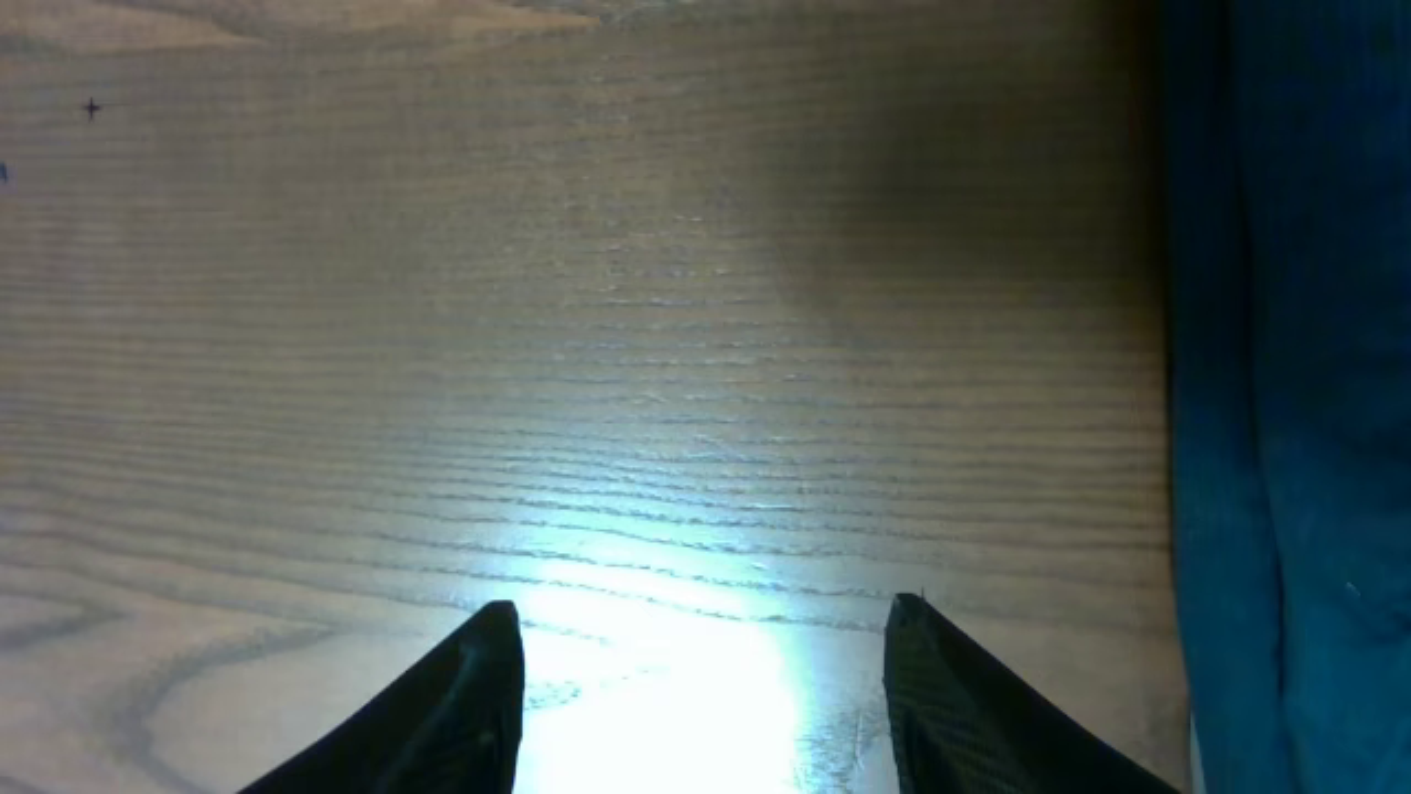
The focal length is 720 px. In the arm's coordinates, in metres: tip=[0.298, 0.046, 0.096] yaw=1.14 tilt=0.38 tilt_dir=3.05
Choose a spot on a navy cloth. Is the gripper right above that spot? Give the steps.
Navy cloth: at (1286, 84)
Going straight down, the gripper lands at: (751, 491)
Offset right in the picture ≈ 0.108 m
Offset up in the picture ≈ 0.095 m
Picture right, in the arm's axes = (cos(yaw), sin(yaw)) = (cos(1.14), sin(1.14)) = (0.418, 0.909)
Picture up, in the arm's axes = (-sin(yaw), cos(yaw)) = (-0.909, 0.418)
Move = offset right × picture right + offset up × picture up = 0.108 × (0.418, 0.909) + 0.095 × (-0.909, 0.418) = (-0.041, 0.138) m
New position = tip + move = (0.298, 0.046) + (-0.041, 0.138) = (0.257, 0.184) m
Length of the move = √((-0.041)² + 0.138²) = 0.144 m
Lined up (within 0.02 m)? 0.144 ≥ 0.02, so no
